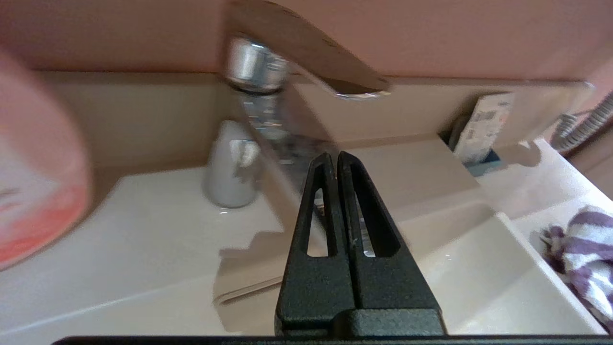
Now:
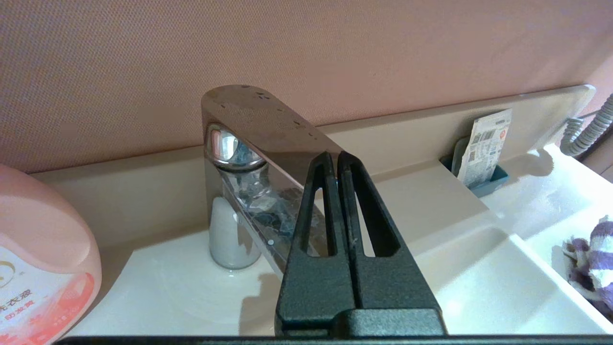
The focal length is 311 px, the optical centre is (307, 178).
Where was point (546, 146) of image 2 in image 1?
[536, 140]
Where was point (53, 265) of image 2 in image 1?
[43, 167]
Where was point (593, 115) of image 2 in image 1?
[588, 112]
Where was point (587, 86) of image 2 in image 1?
[587, 84]
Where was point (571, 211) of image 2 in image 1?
[551, 202]
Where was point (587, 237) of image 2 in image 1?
[564, 226]
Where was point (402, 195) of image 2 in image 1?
[399, 161]
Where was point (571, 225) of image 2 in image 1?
[550, 215]
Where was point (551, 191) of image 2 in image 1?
[536, 182]
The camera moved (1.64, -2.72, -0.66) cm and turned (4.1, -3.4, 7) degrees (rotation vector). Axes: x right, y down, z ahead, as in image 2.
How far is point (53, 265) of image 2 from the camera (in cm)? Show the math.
In image 1: (43, 167)
Lens distortion: small
Without the rotation = (43, 167) rotated by (-4.1, 3.4, -7) degrees = (74, 219)
Disparity in y = 219 - 265 = -46 px
Pixels from centre = 219 - 178 = 41 px
Depth = (focal length * move down - pixels from centre * move ahead) / disparity = (311 * (-2.72) - 41 * (-0.66)) / (-46) = (-845.92 - (-27.06)) / (-46) = -818.86 / (-46) = 17.8 cm
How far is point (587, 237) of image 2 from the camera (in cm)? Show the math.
In image 1: (564, 226)
Lens distortion: small
Without the rotation = (564, 226) rotated by (-4.1, 3.4, -7) degrees = (605, 217)
Disparity in y = 217 - 237 = -20 px
Pixels from centre = 217 - 178 = 39 px
Depth = (focal length * move down - pixels from centre * move ahead) / disparity = (311 * (-2.72) - 39 * (-0.66)) / (-20) = (-845.92 - (-25.74)) / (-20) = -820.18 / (-20) = 41.0 cm
